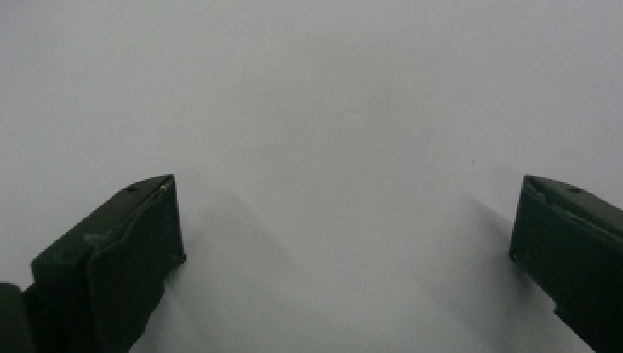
In the depth comparison of point column 70, row 87 and point column 128, row 244, the closer one is point column 128, row 244.
From the camera's viewpoint, the closer of point column 135, row 166 and point column 526, row 345 is point column 526, row 345.
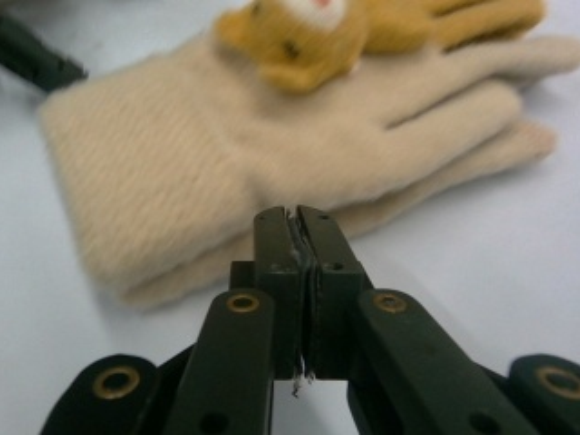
From the camera's viewpoint, the closer of point column 91, row 35 and point column 405, row 138 is point column 405, row 138.
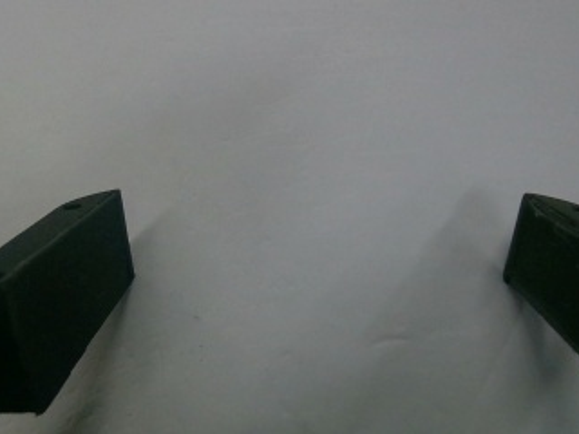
From the camera's viewpoint, the closer of point column 426, row 91 and point column 261, row 315 is point column 261, row 315.
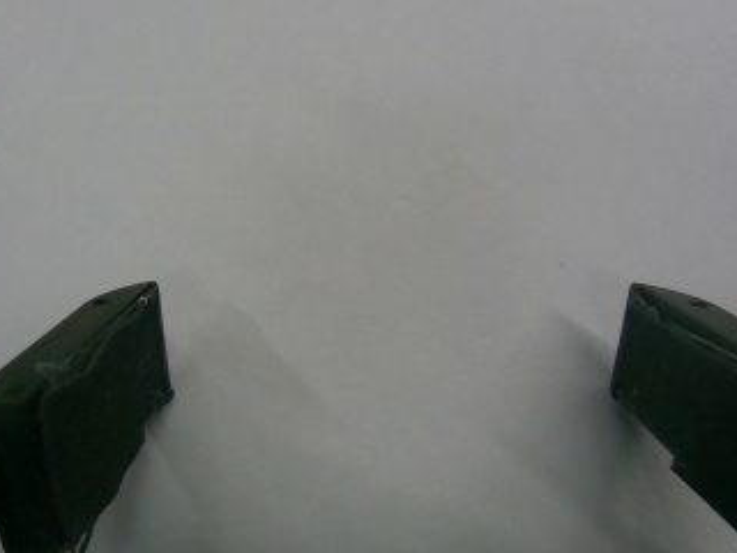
From the camera's viewpoint, the closer of point column 726, row 54 and point column 187, row 157 is point column 187, row 157.
